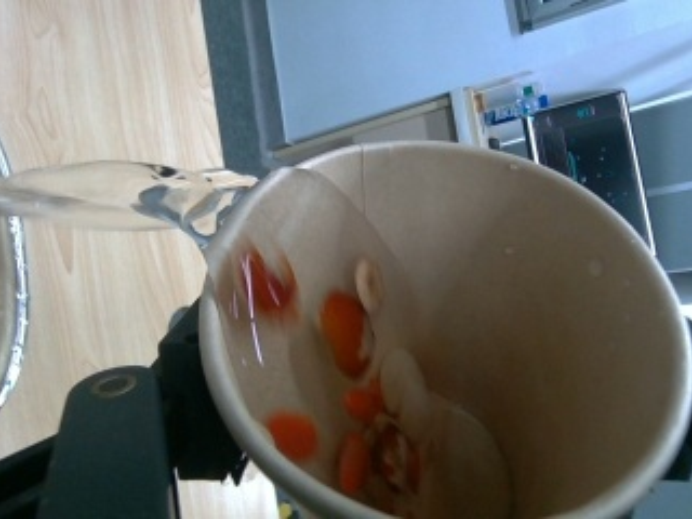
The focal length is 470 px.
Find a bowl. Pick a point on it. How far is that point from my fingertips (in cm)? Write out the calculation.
Where the fingertips would meet: pixel (414, 286), depth ≈ 11.2 cm
Bowl: pixel (528, 316), depth ≈ 10.6 cm
Ahead = object depth − fingertip depth = 10.6 − 11.2 = -0.6 cm
Right of the fingertips ≈ 2.5 cm
Down from the fingertips ≈ 0.6 cm
Straight-line distance = √(ahead² + right² + down²) = √((-0.6)² + 2.5² + 0.6²) = 2.6 cm
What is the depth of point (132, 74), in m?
0.411
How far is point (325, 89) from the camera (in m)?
1.605
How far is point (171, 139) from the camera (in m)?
0.442
